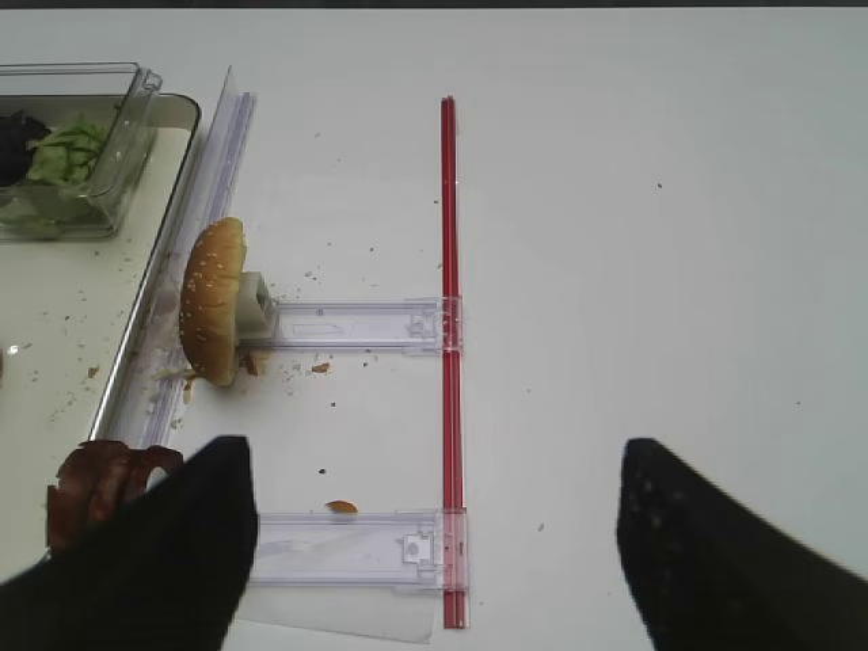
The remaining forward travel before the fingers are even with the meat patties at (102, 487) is 5.5in.
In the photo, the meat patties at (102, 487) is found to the left of the gripper.
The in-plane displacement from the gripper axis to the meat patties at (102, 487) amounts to 5.6in to the left and 4.1in down.
